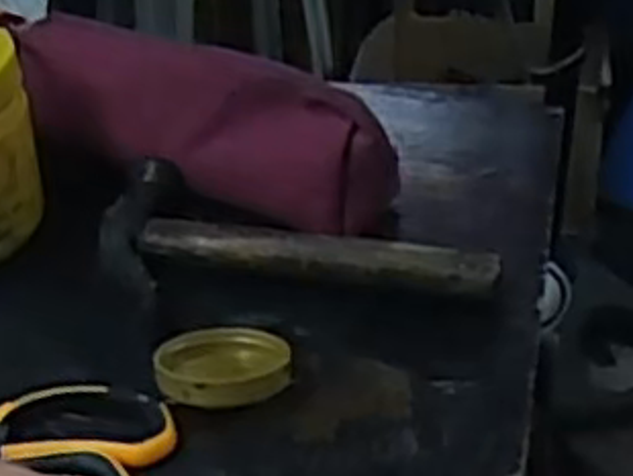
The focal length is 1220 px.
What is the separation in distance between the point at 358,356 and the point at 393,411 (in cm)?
4.0

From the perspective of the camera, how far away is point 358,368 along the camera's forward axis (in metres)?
0.52

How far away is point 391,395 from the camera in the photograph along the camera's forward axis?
0.51 meters

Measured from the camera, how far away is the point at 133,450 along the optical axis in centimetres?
46.8

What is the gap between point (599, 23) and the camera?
4.977ft

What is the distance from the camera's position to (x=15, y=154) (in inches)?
22.34

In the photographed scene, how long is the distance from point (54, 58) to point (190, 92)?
88 mm

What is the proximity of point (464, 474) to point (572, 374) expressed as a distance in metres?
1.14

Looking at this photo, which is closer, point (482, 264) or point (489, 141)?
point (482, 264)

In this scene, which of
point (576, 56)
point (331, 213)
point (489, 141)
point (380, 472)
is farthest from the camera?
point (576, 56)

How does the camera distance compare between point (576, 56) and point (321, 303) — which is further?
point (576, 56)

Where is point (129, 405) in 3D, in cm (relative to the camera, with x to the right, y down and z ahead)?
(-7.6, 6.8, 49.6)

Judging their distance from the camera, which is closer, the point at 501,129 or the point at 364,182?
the point at 364,182

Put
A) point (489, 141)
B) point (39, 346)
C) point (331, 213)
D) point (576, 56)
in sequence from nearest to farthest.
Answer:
point (39, 346)
point (331, 213)
point (489, 141)
point (576, 56)

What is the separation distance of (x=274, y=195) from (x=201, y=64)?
0.08 m

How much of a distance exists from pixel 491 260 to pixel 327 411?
0.11m

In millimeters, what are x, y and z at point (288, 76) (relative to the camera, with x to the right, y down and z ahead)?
(-13, -78, 594)

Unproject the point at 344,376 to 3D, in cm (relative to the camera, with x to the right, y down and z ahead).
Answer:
(1.2, 5.9, 51.7)

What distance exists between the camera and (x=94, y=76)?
642mm

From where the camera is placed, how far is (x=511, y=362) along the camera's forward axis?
0.53 meters

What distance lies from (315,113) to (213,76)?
6.1 centimetres

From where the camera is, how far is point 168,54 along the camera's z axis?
2.073 feet

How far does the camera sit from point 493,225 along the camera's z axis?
23.95 inches
